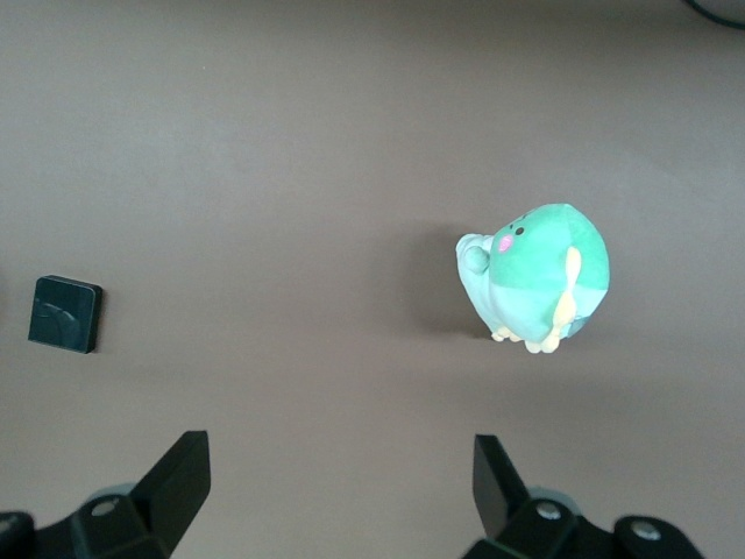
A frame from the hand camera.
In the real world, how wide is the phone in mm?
78

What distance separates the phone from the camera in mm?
544

